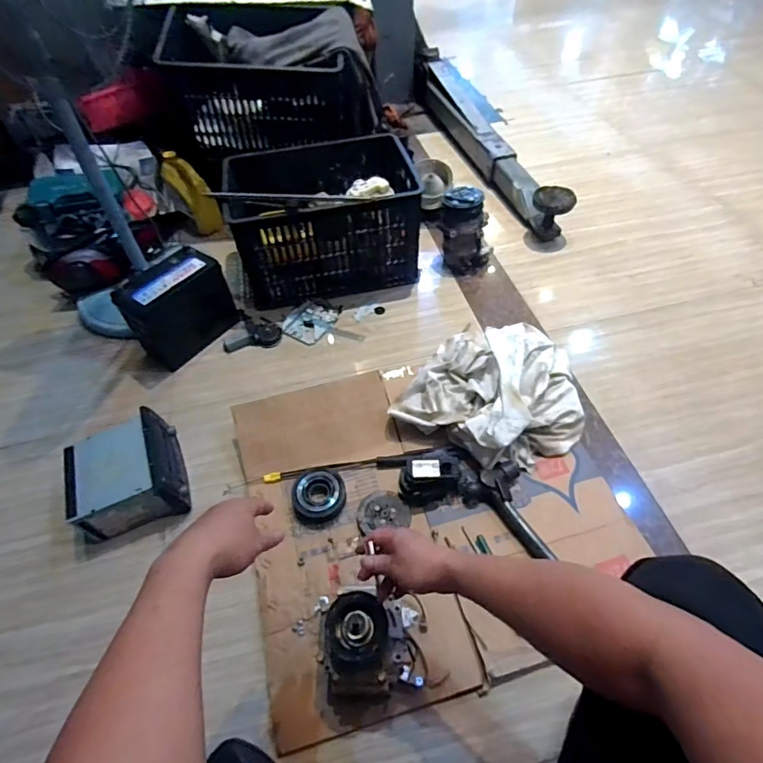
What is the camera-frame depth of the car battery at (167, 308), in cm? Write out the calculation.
Opposite edges: (129, 328), (220, 265)
Physical span parallel to the image plane ≈ 27.8 cm
Span in the image = √((220 - 129)² + (328 - 265)²) = 111 px
Focal length ≈ 470 px
Depth = focal length · physical span / span in the image = 470 · 27.8 / 111 = 117.7 cm
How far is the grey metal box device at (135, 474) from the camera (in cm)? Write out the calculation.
Opposite edges: (64, 493), (182, 453)
Physical span parallel to the image plane ≈ 24.3 cm
Span in the image = √((182 - 64)² + (493 - 453)²) = 125 px
Depth = focal length · physical span / span in the image = 470 · 24.3 / 125 = 91.4 cm
